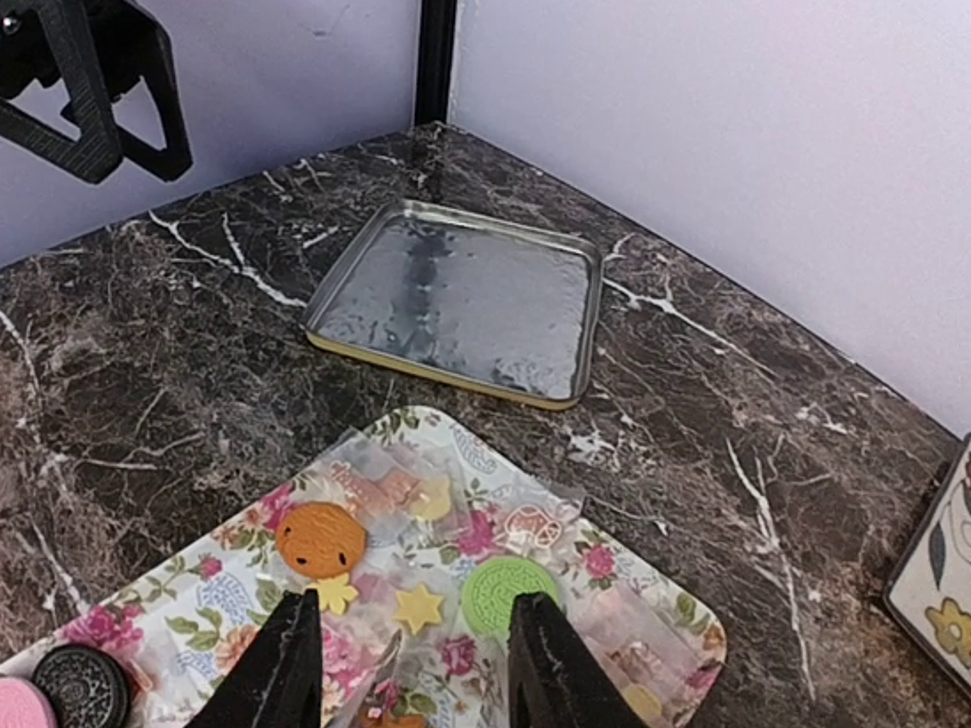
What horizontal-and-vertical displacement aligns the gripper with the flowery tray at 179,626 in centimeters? left by 10.5, down by 13.9
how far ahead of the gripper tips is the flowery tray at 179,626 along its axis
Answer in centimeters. 8.7
